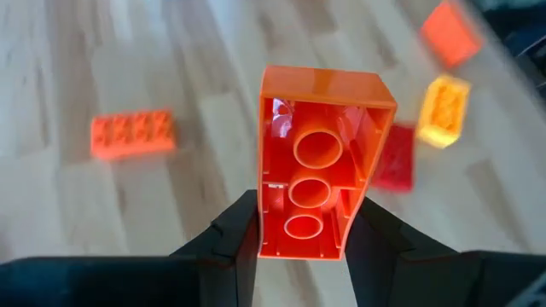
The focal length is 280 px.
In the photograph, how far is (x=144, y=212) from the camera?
0.229 m

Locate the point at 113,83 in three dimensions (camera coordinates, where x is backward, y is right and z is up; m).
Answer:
(-0.264, -0.156, 0.070)

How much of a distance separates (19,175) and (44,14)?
0.568 feet

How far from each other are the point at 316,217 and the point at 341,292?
6.54 inches

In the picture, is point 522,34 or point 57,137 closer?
point 57,137

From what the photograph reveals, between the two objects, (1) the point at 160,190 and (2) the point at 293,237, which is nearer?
(2) the point at 293,237

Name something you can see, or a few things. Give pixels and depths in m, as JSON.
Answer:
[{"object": "orange block", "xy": [320, 166], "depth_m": 0.077}]

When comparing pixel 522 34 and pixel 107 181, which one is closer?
pixel 107 181

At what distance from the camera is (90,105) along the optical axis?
0.835 feet

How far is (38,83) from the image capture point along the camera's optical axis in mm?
256

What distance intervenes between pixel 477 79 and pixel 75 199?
425 mm

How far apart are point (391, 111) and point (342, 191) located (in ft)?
0.117

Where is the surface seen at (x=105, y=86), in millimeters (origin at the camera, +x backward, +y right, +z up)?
(-263, -163, 67)

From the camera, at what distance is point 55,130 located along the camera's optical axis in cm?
24.3

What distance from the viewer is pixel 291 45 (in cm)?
30.2

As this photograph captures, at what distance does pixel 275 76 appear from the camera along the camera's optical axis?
76mm

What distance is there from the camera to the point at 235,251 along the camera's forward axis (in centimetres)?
6.2

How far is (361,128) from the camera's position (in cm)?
8.1
